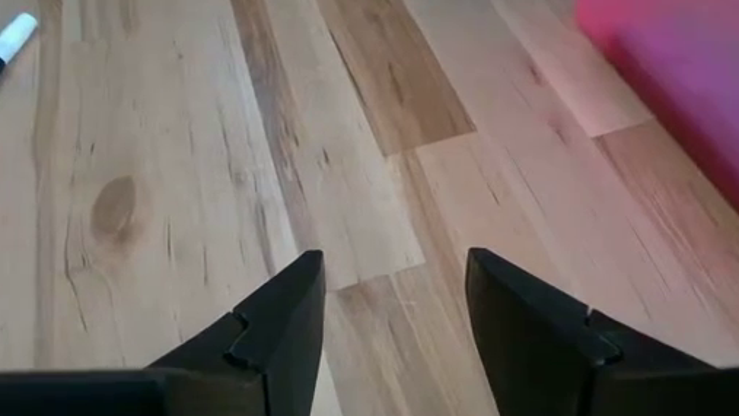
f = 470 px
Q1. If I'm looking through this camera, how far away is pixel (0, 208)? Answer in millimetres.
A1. 185

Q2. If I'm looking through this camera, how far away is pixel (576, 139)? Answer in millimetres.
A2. 202

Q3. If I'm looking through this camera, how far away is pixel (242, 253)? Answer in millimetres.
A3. 176

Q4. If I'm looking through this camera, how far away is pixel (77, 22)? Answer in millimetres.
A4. 239

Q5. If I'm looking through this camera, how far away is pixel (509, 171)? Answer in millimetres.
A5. 194

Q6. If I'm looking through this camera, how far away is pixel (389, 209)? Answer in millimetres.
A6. 185

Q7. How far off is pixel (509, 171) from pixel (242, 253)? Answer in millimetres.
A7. 110

